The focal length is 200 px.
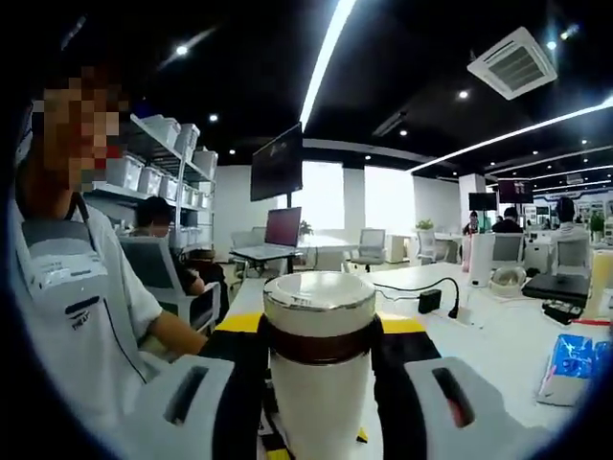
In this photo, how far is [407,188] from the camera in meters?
5.322

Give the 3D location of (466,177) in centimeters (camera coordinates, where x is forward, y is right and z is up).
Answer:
(480.1, 455.3, 140.3)

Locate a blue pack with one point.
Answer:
(573, 359)

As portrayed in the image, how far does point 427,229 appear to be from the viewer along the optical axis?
3.550m

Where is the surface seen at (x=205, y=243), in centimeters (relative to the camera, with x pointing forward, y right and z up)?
(305.6, -189.9, -34.0)

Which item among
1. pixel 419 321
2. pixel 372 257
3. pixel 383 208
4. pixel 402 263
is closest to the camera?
pixel 419 321

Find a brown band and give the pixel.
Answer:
(318, 347)

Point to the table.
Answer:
(498,331)

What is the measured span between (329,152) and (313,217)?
1687mm

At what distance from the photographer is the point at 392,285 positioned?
76.4 cm

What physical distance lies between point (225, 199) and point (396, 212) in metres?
4.393

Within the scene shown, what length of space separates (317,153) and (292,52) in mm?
3183

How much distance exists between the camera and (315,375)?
79 mm

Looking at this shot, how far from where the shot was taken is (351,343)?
0.084 meters

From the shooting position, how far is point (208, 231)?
10.957 ft

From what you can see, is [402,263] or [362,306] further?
[402,263]

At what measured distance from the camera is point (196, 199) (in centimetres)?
252.2

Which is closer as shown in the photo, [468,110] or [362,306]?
[362,306]

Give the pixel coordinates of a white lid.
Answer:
(318,305)

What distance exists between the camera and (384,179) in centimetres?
524.6

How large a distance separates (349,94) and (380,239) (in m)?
2.397
